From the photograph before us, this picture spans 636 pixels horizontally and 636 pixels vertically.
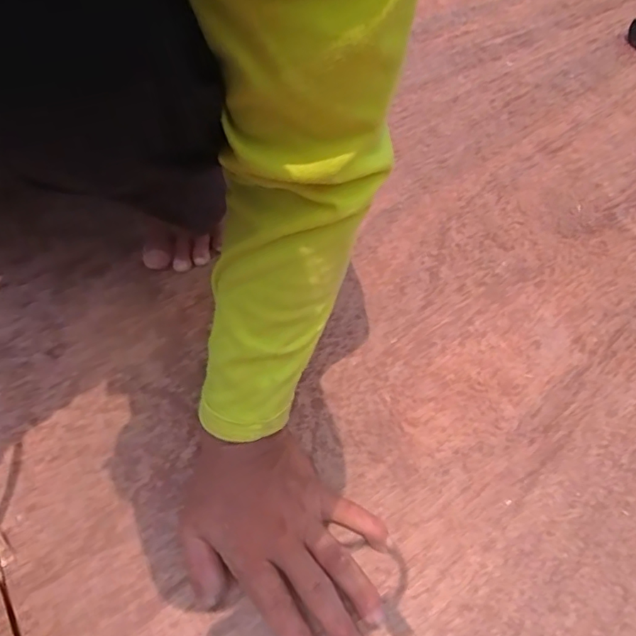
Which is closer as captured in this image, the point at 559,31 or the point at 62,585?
the point at 62,585

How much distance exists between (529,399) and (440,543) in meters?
0.138

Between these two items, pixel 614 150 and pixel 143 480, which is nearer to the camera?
pixel 143 480

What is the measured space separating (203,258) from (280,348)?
0.723 ft

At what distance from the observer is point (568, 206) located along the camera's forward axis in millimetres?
519

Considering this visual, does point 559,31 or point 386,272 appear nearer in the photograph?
point 386,272

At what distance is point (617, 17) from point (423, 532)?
74.4cm

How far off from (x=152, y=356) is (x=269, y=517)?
20.0 cm

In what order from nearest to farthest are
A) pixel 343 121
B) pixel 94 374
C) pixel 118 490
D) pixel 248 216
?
pixel 343 121 → pixel 248 216 → pixel 118 490 → pixel 94 374

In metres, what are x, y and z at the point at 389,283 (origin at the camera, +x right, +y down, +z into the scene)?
(0.072, -0.034, 0.502)

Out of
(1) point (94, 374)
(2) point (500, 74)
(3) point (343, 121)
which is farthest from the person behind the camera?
(2) point (500, 74)

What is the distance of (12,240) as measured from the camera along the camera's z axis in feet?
1.941

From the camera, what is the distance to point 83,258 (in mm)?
566

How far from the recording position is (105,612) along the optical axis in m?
0.391

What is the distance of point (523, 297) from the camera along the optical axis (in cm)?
47.4

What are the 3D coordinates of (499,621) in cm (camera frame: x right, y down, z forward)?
(12.6, 20.7, 35.7)

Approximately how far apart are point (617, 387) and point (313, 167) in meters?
0.337

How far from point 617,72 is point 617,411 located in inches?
18.80

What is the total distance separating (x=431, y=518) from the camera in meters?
0.395

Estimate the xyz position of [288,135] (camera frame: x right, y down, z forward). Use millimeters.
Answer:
(-11, -80, 231)

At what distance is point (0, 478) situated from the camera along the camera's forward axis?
45.2cm

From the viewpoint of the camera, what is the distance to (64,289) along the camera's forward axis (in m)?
0.546

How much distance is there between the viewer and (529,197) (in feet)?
1.751
